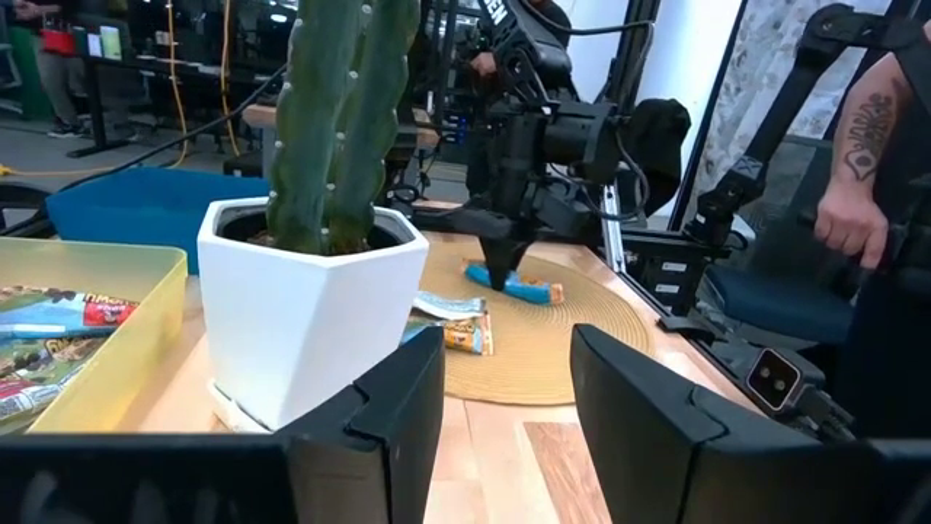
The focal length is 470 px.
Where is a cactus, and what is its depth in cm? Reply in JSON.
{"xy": [354, 34], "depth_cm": 24.4}
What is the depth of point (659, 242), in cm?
82.1
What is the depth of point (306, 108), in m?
0.255
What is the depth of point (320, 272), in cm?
25.3
